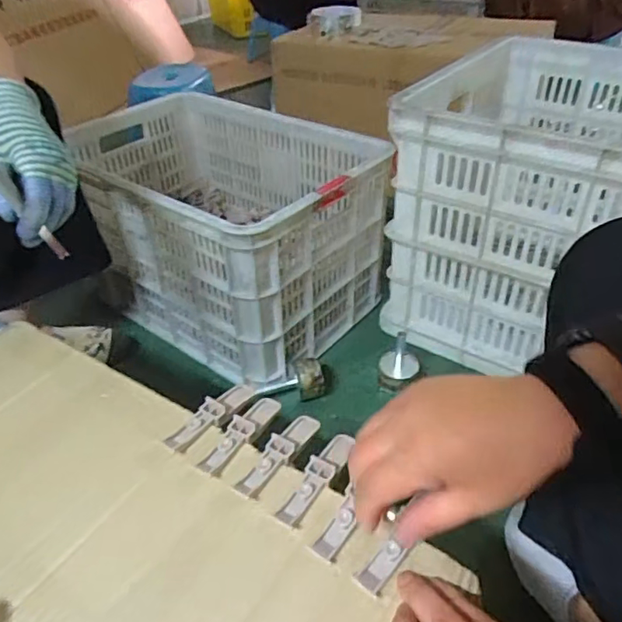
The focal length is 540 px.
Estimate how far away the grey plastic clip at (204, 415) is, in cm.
44.7
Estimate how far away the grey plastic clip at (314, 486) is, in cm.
40.0
